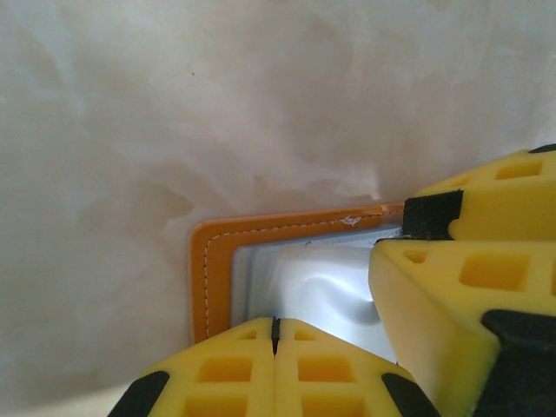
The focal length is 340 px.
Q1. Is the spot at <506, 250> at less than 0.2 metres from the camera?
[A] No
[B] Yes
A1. B

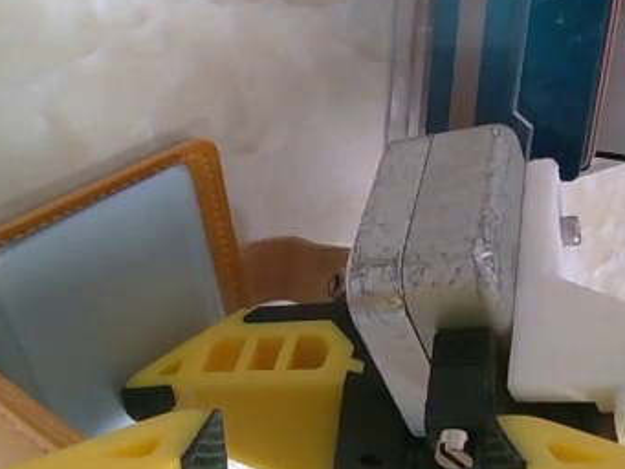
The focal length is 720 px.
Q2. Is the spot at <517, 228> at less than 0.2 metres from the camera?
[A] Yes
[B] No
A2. A

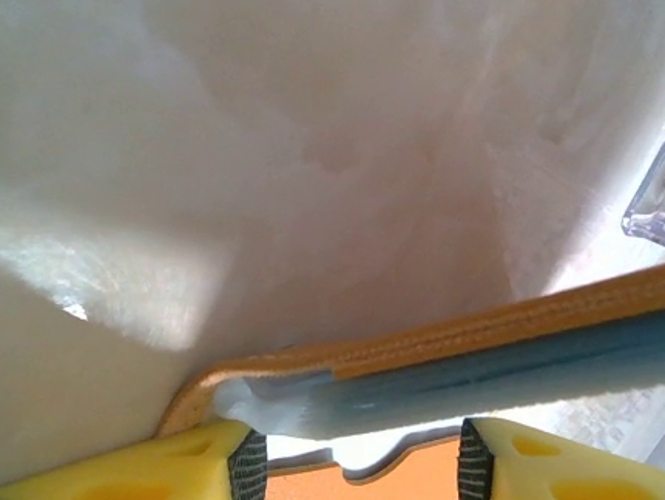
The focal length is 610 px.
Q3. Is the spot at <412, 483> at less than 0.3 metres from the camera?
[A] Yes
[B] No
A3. A

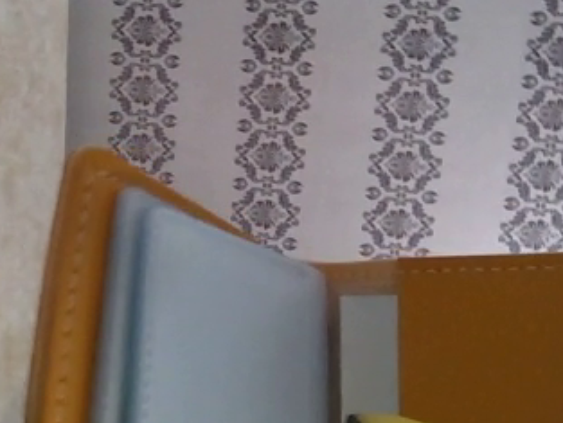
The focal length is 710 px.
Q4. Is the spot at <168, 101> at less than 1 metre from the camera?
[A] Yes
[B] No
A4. A

